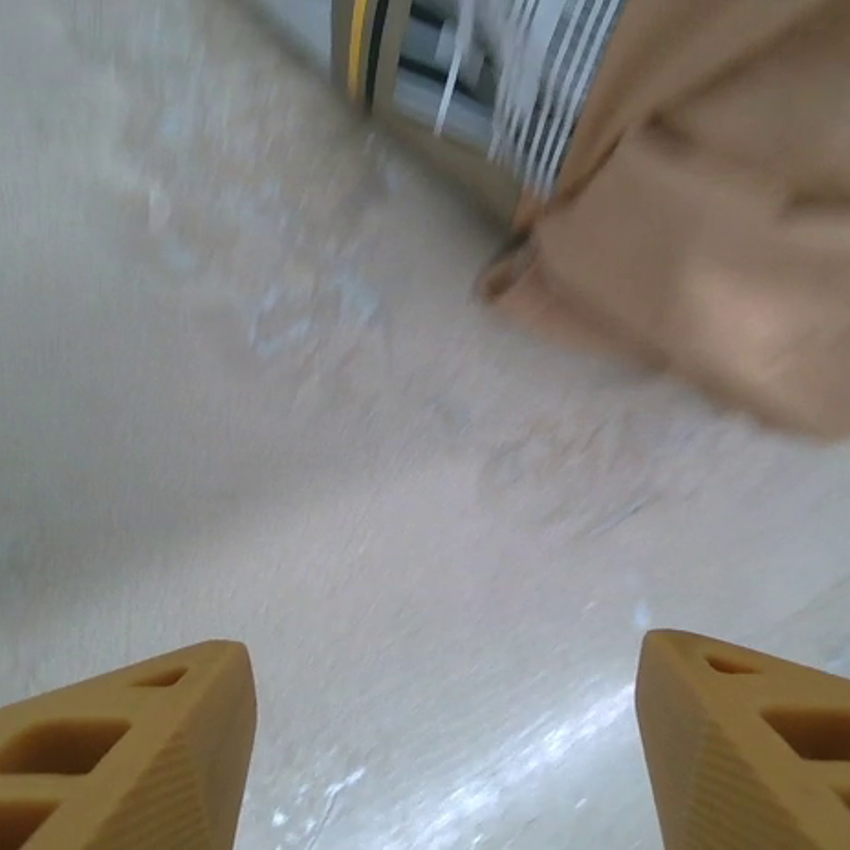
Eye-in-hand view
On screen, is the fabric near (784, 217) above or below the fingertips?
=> above
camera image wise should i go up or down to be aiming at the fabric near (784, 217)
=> up
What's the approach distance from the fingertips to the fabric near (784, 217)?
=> about 3 in
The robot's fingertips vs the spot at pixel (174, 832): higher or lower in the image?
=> higher
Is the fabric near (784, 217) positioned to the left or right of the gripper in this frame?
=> right
